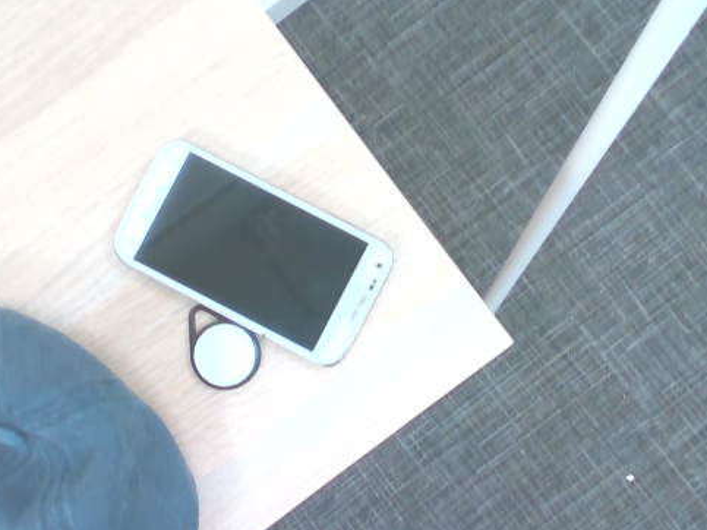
<question>Tell me the distance from the viewpoint to pixel [88, 47]. Give it in centimetres.</question>
<answer>44.8 centimeters</answer>
<question>How far away from the viewer does pixel [422, 88] sit in centimetres?</question>
<answer>123.0 centimeters</answer>
<question>Let me check the distance from pixel [422, 88] to pixel [218, 144]. Give it in centimetres.</question>
<answer>82.4 centimeters</answer>
<question>depth from camera for pixel [387, 34]
Give it in centimetres.</question>
<answer>123.8 centimeters</answer>
<question>What distance separates pixel [46, 363] from the camera in centimetres?</question>
<answer>38.3 centimeters</answer>
<question>Say which is nearer to the lens: pixel [580, 429] or pixel [218, 144].</question>
<answer>Pixel [218, 144]</answer>
<question>Give the depth of pixel [215, 120] relative to the camera. Give it in centimetres.</question>
<answer>44.4 centimeters</answer>
